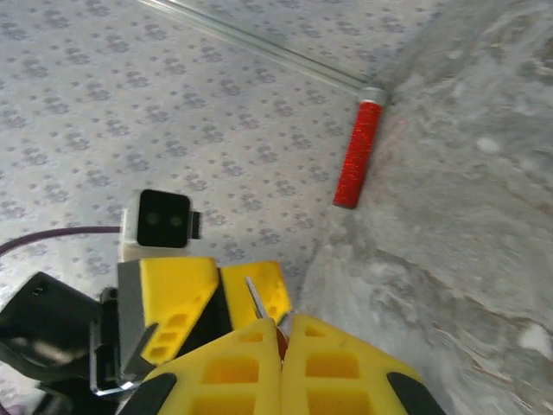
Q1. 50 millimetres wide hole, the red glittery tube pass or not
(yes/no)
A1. Yes.

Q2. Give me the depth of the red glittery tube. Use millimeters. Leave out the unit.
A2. 577

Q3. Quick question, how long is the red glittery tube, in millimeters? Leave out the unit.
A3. 210

